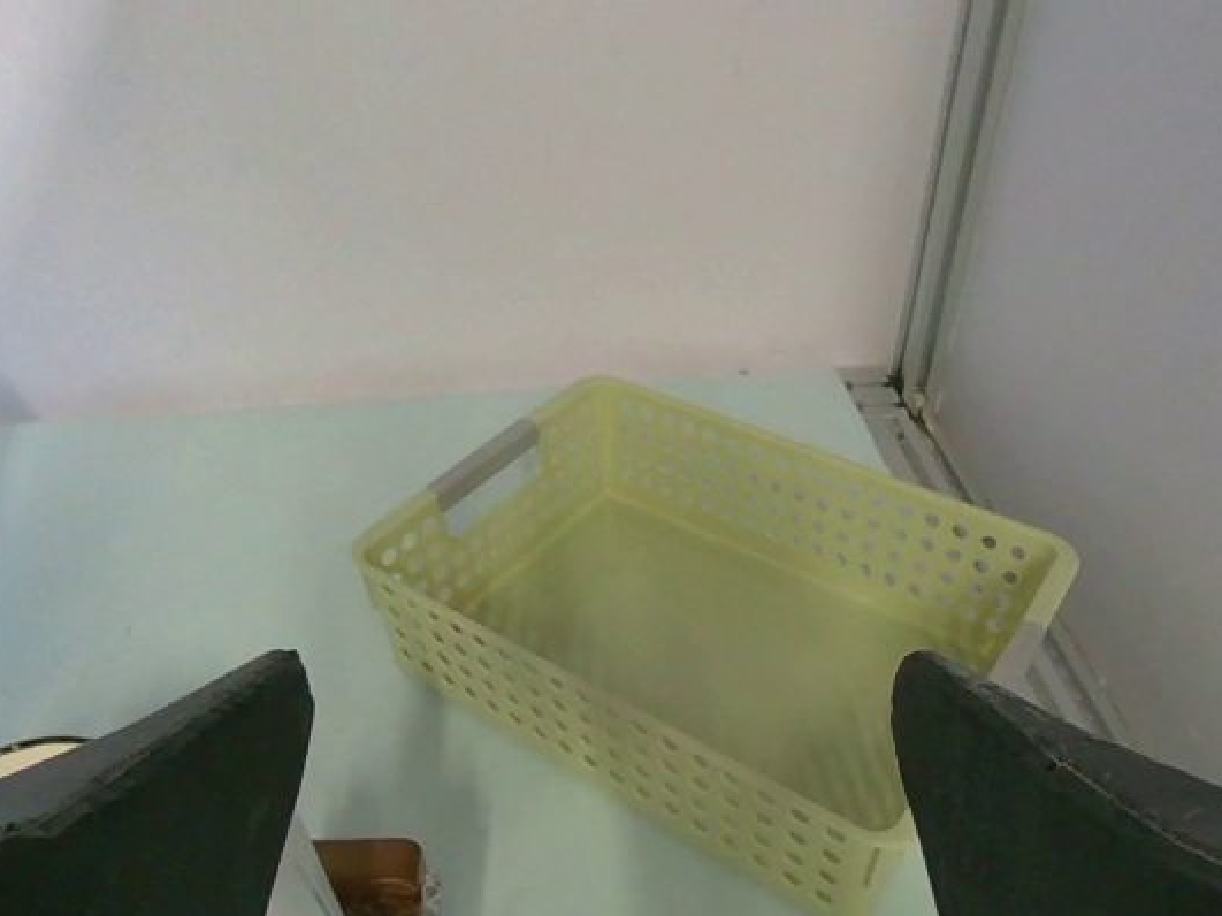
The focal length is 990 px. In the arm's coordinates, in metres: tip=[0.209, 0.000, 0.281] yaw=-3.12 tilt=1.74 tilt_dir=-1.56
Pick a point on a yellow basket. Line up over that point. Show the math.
Yellow basket: at (661, 585)
Where the gripper would land: below the picture
Gap right in the picture ≈ 0.021 m
Gap up in the picture ≈ 0.312 m
Picture right, in the arm's axes = (cos(yaw), sin(yaw)) = (cos(-3.12), sin(-3.12)) = (-1.000, -0.022)
Picture up, in the arm's axes = (-sin(yaw), cos(yaw)) = (0.022, -1.000)
Move = gap right · picture right + gap up · picture up = 0.021 · (-1.000, -0.022) + 0.312 · (0.022, -1.000) = (-0.014, -0.312) m
Target = tip + move = (0.209, 0.000) + (-0.014, -0.312) = (0.195, -0.312) m
Length of the move = √((-0.014)² + (-0.312)²) = 0.312 m
Lined up before the move (within 0.02 m)? 0.312 ≥ 0.02, so no
